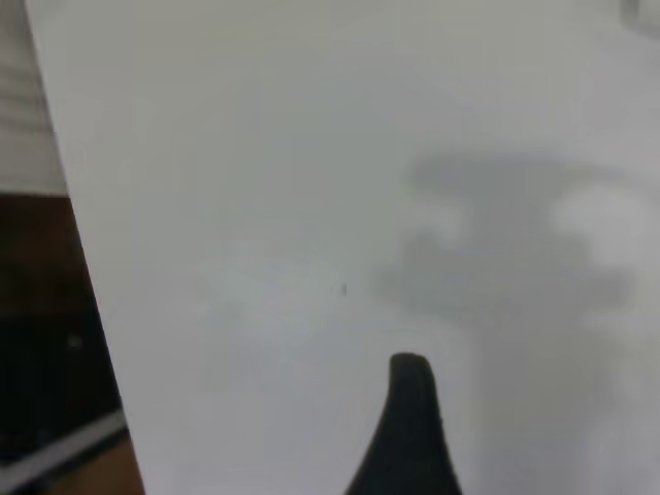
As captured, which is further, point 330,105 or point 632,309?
point 330,105

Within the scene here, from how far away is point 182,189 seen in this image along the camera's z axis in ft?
1.682

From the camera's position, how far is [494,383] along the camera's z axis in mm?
450

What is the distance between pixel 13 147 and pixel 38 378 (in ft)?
4.137

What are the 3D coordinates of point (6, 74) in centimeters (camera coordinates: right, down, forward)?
(-30.1, -16.4, 58.1)

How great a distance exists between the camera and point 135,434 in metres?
0.547

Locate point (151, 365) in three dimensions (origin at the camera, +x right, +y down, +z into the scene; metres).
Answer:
(-0.157, 0.094, 0.536)

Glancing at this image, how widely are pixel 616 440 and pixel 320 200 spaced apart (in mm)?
265

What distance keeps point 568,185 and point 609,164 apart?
0.028 metres

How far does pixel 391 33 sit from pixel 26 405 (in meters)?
1.601

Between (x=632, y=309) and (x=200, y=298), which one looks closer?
(x=632, y=309)

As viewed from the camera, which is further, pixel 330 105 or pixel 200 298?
pixel 200 298

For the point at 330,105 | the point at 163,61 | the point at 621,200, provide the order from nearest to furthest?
the point at 621,200 → the point at 330,105 → the point at 163,61

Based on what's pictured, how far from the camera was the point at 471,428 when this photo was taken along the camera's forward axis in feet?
1.501

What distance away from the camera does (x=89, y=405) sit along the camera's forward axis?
1.647 metres

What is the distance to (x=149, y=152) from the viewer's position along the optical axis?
1.701 feet

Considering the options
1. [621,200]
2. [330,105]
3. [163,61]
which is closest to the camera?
[621,200]

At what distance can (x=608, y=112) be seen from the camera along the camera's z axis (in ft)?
1.362

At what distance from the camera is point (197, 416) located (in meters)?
0.526

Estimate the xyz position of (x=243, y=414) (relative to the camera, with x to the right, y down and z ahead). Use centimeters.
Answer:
(-7.6, 12.9, 51.3)

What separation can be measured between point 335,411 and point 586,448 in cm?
17.9

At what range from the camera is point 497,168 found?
43.8 cm

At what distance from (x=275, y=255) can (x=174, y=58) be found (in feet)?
0.579
